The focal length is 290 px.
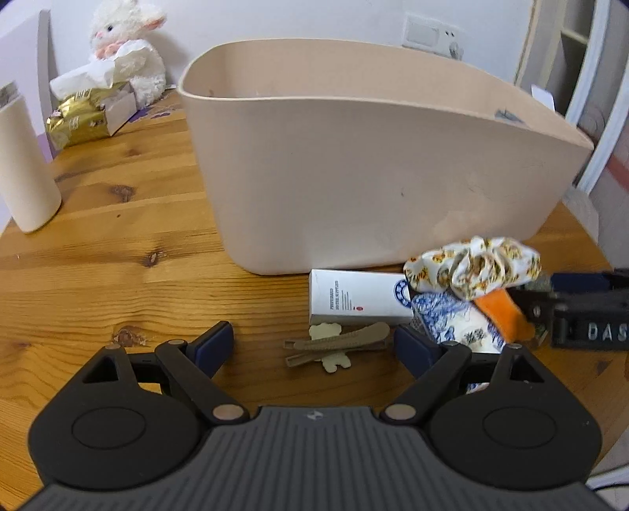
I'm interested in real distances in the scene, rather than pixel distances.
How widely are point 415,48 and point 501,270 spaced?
2.069 feet

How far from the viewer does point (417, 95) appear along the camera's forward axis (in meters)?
0.282

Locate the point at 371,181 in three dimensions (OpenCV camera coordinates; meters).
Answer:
(0.025, -0.034, 0.127)

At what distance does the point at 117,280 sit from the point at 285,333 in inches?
5.03

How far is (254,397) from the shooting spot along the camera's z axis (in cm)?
13.6

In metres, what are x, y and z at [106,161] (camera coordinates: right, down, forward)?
(-0.258, -0.118, 0.282)

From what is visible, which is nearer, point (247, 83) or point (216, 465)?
point (216, 465)

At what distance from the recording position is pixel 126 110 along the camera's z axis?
0.352 m

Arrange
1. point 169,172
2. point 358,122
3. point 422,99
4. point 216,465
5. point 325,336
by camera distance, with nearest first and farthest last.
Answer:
point 216,465 < point 358,122 < point 325,336 < point 169,172 < point 422,99

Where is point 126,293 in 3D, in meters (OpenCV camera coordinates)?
(-0.127, 0.025, 0.168)

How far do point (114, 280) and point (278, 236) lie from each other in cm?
13.0

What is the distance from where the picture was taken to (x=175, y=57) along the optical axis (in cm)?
44.4

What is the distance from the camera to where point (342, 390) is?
0.142 metres

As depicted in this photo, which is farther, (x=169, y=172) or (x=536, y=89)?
(x=536, y=89)

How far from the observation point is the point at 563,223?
261mm

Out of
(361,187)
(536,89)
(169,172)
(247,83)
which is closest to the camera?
(361,187)

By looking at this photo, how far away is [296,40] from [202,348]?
10.60 inches

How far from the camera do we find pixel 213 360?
11.5cm

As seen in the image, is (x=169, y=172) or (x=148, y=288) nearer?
(x=148, y=288)

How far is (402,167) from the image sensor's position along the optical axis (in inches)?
4.80

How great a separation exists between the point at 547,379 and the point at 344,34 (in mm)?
655

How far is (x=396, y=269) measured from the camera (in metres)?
0.195

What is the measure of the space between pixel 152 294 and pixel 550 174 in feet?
0.906
